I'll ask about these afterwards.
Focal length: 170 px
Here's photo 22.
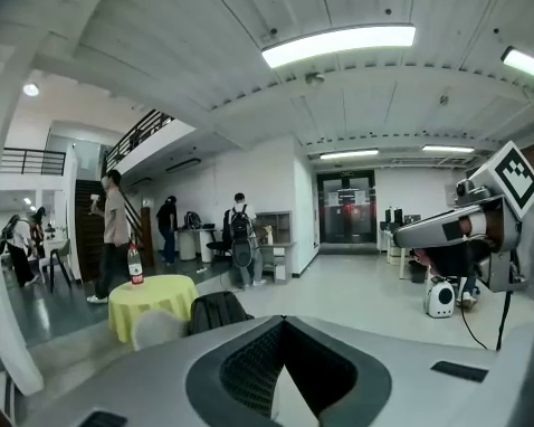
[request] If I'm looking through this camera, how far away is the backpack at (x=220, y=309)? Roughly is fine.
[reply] 70 centimetres, roughly.
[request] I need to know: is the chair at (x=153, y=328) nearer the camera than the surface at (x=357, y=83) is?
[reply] Yes.
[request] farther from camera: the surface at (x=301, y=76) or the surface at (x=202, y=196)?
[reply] the surface at (x=202, y=196)
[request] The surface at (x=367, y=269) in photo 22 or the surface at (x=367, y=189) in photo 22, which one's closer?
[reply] Should be the surface at (x=367, y=269) in photo 22.
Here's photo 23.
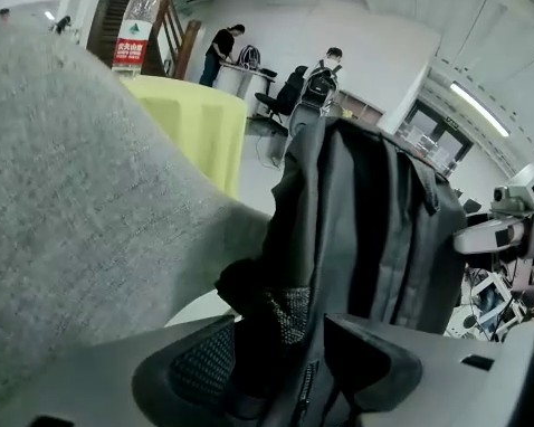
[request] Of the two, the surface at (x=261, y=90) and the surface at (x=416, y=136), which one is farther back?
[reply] My answer is the surface at (x=416, y=136).
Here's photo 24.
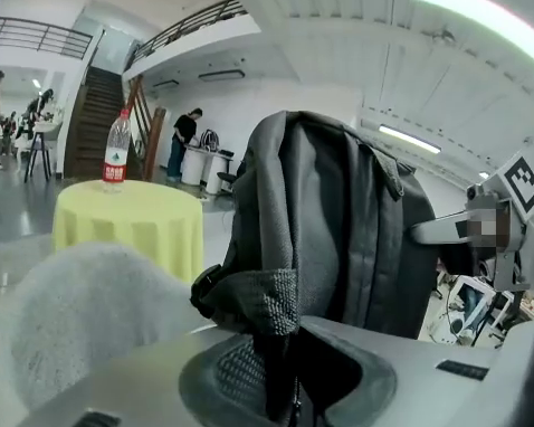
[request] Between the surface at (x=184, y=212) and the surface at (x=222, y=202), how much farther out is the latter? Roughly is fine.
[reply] About 213 centimetres further away.
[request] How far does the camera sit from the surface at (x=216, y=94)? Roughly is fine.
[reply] About 355 centimetres from the camera.
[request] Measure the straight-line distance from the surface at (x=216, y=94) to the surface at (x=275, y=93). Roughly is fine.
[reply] Just about 156 centimetres.
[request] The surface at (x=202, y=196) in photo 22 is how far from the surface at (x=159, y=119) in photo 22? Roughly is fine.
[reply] The distance is about 204 centimetres.
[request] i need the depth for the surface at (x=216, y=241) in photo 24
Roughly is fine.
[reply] It's about 208 centimetres away.
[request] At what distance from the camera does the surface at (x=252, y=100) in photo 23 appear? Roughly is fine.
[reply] 252 centimetres from the camera.
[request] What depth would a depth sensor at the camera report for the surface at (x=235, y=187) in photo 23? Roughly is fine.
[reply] It's 62 centimetres away.
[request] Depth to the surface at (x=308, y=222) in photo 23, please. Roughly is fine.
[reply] 8 centimetres, roughly.
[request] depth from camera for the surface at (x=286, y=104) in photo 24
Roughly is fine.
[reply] The depth is 282 centimetres.
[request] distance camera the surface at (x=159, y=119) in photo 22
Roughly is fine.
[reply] About 331 centimetres from the camera.
